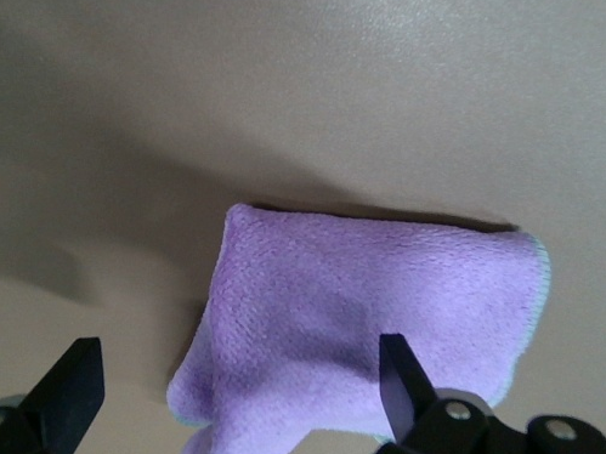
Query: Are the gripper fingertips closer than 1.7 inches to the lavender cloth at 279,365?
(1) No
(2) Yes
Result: 2
